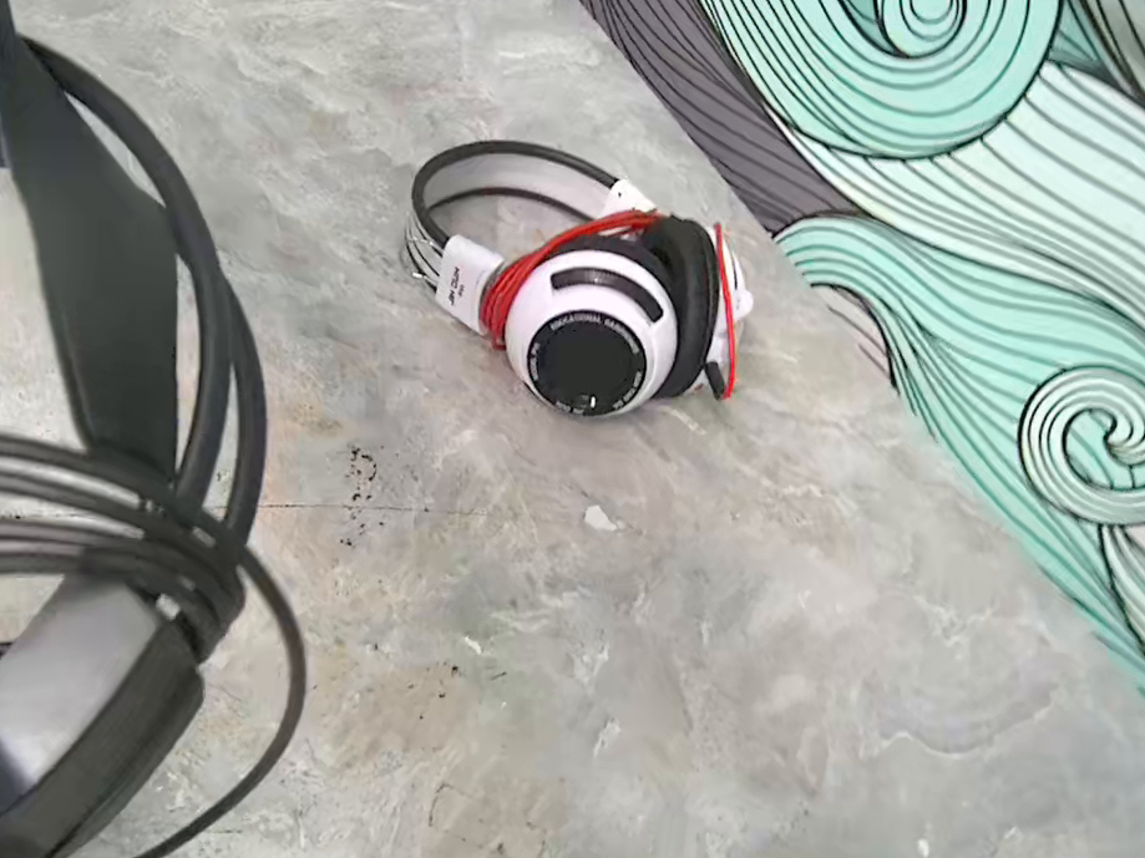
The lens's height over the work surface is 38 centimetres.
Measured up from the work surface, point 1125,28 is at 24 centimetres.
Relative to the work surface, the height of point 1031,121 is 17 centimetres.
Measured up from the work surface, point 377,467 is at 0 centimetres.
